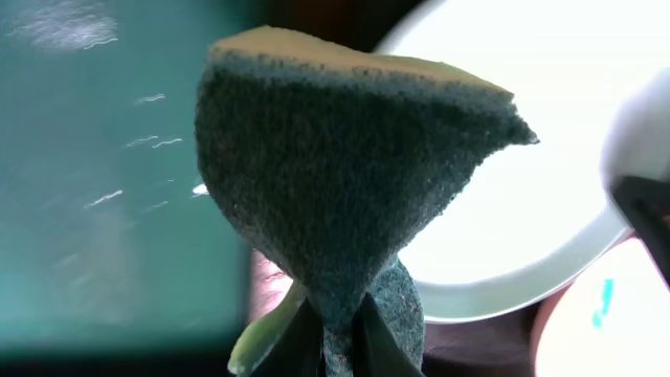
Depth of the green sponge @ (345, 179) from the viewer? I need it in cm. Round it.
Approx. 7 cm.

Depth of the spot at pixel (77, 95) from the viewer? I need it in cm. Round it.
Approx. 13 cm.

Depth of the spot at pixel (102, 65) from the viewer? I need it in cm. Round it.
Approx. 12 cm.

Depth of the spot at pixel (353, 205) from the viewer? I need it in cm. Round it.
Approx. 7 cm.

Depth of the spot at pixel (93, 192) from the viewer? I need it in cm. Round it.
Approx. 15 cm.

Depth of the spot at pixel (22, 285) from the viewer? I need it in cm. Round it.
Approx. 16 cm.

